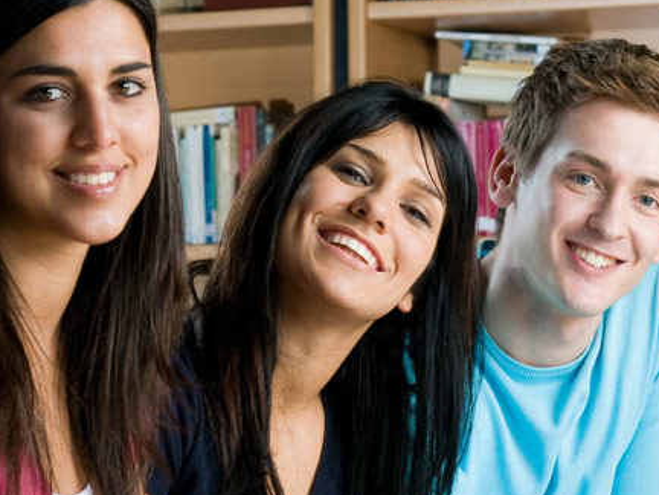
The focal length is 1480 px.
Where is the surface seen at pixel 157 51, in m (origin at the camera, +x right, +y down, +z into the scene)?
(-0.18, -0.20, 1.51)

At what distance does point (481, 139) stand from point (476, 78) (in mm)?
134

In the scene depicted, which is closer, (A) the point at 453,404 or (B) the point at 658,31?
(A) the point at 453,404

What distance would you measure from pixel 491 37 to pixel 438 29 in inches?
6.7

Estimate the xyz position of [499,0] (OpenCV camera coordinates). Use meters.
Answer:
(0.35, -0.51, 3.05)

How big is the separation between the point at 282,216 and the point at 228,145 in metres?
1.59

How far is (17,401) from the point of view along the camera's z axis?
52.4 inches

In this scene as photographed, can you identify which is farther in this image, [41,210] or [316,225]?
[316,225]

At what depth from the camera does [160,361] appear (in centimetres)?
151

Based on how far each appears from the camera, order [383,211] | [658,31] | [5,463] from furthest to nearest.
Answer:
[658,31]
[383,211]
[5,463]

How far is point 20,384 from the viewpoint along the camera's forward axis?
4.38 feet

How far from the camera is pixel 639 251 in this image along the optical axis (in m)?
1.75

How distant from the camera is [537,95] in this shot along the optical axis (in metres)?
1.89

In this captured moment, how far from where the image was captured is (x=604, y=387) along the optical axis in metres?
1.80

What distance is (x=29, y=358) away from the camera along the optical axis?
140 centimetres

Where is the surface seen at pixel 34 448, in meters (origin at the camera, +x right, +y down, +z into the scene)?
(-0.27, 0.18, 1.34)

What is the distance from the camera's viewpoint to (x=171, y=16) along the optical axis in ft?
10.6

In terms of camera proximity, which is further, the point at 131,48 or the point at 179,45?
the point at 179,45

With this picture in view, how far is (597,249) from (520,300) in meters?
0.13

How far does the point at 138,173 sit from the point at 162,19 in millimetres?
1827

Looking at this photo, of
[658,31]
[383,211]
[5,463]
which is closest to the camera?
[5,463]

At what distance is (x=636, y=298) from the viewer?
1.89 metres

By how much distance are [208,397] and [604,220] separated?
514 millimetres
